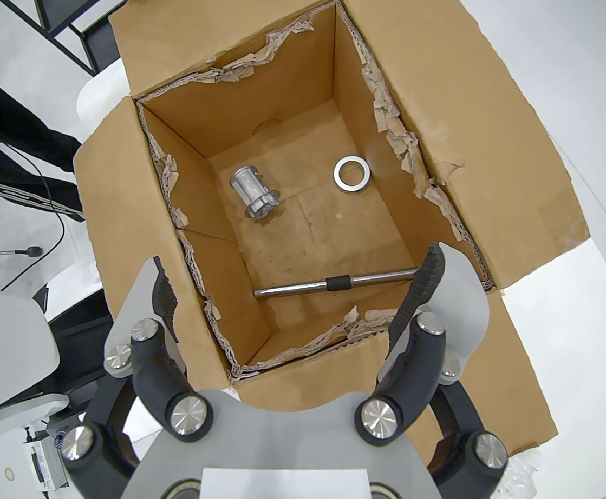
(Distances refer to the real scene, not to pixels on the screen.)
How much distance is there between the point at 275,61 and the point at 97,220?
0.872ft

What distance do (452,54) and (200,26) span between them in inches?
9.95

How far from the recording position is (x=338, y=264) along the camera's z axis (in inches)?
14.95

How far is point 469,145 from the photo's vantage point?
0.21 m

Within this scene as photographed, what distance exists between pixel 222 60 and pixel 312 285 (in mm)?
288

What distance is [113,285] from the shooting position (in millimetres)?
269

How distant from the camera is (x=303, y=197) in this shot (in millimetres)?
393

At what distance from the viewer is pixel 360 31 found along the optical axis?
234 millimetres

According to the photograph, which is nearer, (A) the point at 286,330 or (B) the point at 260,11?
(B) the point at 260,11

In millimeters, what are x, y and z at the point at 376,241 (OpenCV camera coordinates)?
(99, -11, 375)

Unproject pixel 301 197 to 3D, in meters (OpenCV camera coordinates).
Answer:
(-0.008, -0.077, 0.393)

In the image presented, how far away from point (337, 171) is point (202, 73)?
0.666 ft

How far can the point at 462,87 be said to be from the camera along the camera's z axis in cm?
22.1

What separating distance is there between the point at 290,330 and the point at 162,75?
0.34 metres

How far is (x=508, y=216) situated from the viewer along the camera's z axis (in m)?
0.21

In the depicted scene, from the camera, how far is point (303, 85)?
338 mm

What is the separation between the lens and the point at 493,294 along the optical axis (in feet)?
0.71

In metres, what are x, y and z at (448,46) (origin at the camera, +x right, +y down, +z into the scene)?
(0.135, -0.189, 0.227)

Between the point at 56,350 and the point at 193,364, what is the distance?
37.2 centimetres

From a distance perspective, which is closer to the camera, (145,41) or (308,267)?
(145,41)

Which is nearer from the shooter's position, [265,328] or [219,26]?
[219,26]
